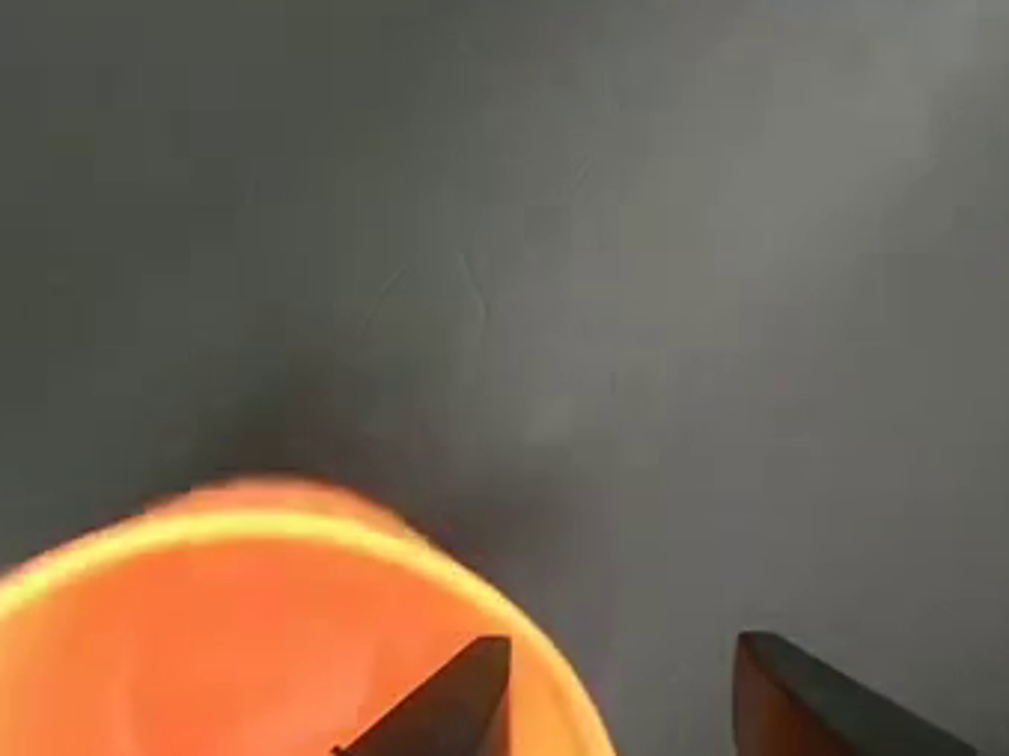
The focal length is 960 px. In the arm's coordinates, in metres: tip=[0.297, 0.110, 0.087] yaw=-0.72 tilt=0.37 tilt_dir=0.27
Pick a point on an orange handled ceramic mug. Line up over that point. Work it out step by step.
Orange handled ceramic mug: at (150, 680)
Spot straight below the gripper: (488, 576)
Error right in the image ≈ -0.063 m
Error up in the image ≈ -0.016 m
Image right, in the arm's axes = (cos(yaw), sin(yaw)) = (cos(-0.72), sin(-0.72)) = (0.752, -0.659)
Image up, in the arm's axes = (-sin(yaw), cos(yaw)) = (0.659, 0.752)
Move = error right · image right + error up · image up = -0.063 · (0.752, -0.659) + (-0.016) · (0.659, 0.752) = (-0.058, 0.029) m
Target = tip + move = (0.297, 0.110) + (-0.058, 0.029) = (0.239, 0.139) m
Length of the move = √((-0.058)² + 0.029²) = 0.065 m
Lined up before the move (within 0.02 m)? 0.065 ≥ 0.02, so no
